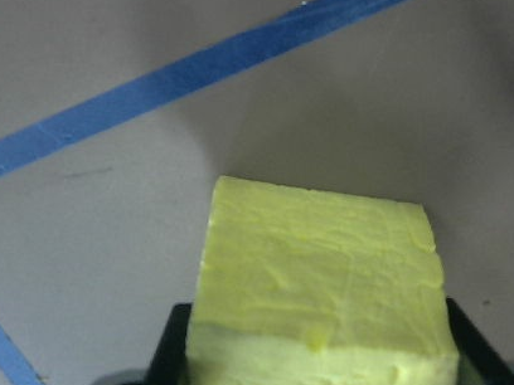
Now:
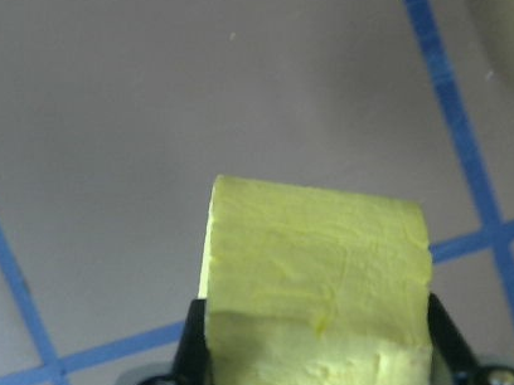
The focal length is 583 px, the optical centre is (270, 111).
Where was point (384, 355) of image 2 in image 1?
moved
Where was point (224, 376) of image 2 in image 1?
moved
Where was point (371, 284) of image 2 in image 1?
moved
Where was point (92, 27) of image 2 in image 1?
out of view
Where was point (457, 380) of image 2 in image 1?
on the gripper
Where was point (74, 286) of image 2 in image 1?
out of view
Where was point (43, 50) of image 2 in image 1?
out of view
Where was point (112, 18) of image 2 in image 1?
out of view
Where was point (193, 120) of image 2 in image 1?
out of view
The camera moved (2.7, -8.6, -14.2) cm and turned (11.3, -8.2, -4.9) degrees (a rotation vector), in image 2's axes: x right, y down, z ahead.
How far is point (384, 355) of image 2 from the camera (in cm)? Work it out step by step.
Match in image 1: it moved, so can't triangulate
Depth by eye ≈ 13.3 cm
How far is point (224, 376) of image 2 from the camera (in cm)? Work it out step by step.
Match in image 1: it moved, so can't triangulate
Depth by eye ≈ 13.3 cm
